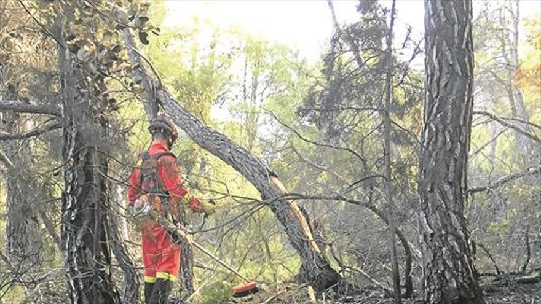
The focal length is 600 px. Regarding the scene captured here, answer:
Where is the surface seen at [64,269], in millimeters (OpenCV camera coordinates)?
(-1693, 964, 4898)

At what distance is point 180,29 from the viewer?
647 inches

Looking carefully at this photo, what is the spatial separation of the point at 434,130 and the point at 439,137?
2.4 inches

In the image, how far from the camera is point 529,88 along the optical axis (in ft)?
56.7

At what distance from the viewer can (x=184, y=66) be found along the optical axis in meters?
15.8

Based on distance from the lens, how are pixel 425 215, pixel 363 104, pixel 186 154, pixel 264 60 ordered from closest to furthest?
pixel 425 215
pixel 363 104
pixel 186 154
pixel 264 60

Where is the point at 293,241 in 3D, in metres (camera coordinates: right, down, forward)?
(0.22, 0.84, 5.59)

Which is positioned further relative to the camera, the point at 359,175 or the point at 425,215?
the point at 359,175

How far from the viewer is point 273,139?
1311cm

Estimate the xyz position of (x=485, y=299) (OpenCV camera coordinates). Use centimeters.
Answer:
(162, 112, 451)

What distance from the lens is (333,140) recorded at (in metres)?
6.16

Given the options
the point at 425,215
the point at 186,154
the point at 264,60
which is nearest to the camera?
the point at 425,215

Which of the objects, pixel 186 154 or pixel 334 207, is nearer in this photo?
pixel 334 207

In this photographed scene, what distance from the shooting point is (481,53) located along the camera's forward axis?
80.2 feet

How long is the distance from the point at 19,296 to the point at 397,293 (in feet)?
13.2

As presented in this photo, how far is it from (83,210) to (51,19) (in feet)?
4.79

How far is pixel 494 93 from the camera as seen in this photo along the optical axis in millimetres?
23203

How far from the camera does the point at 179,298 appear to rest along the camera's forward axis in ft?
19.6

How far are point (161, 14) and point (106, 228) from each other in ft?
32.6

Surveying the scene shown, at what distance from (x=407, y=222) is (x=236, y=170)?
188 cm

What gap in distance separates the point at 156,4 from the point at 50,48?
8224mm

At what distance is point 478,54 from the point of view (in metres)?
23.9

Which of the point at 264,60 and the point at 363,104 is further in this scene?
the point at 264,60
